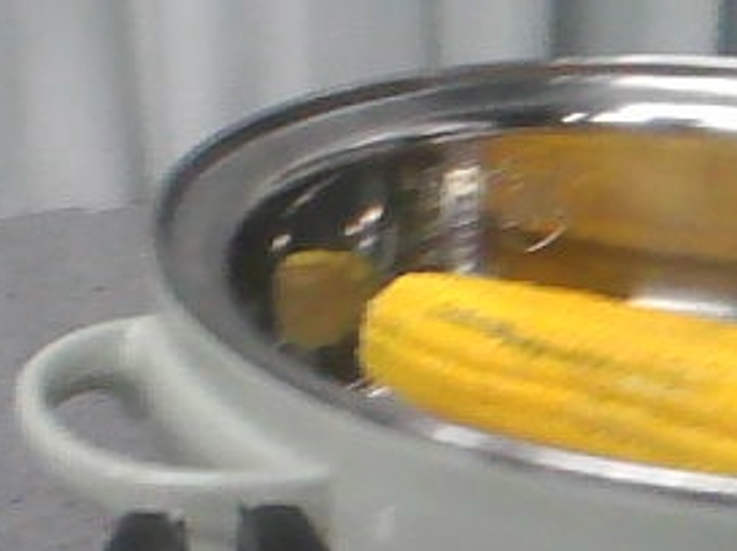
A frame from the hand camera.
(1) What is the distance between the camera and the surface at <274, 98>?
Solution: about 0.686 m
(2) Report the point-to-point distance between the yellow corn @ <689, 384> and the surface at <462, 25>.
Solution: about 0.451 m
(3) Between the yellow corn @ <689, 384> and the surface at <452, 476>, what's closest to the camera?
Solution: the surface at <452, 476>
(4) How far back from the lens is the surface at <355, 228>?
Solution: about 0.369 m
